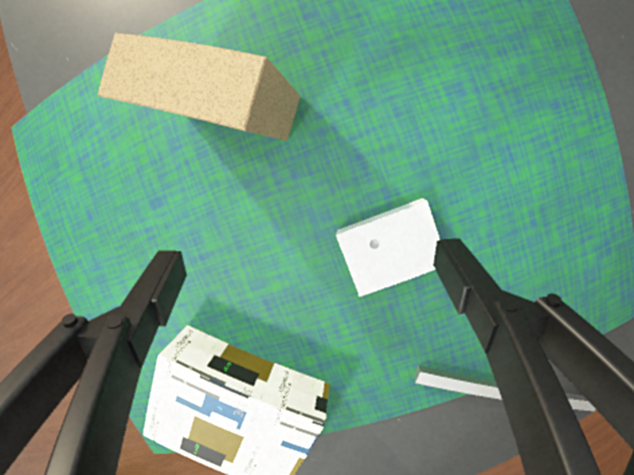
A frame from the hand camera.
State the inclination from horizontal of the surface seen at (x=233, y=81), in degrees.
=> 0
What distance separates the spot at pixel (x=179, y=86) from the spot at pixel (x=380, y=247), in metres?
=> 0.16
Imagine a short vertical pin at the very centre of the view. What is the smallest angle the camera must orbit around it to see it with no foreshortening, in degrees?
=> 77
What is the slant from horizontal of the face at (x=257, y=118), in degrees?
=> 90
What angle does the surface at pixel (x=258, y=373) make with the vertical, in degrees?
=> 0
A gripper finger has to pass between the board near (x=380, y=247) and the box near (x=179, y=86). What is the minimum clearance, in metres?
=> 0.07
